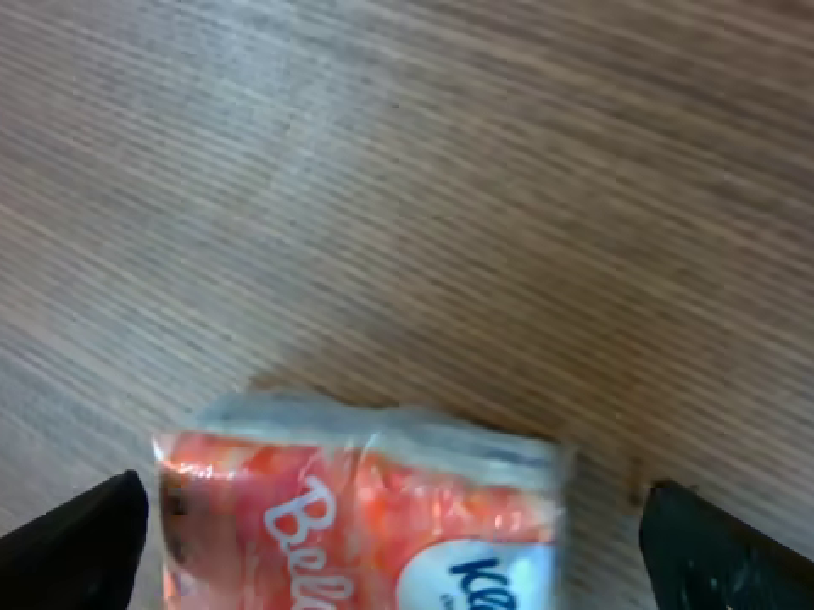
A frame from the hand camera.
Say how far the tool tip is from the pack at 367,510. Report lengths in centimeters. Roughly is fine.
Around 1 centimeter.
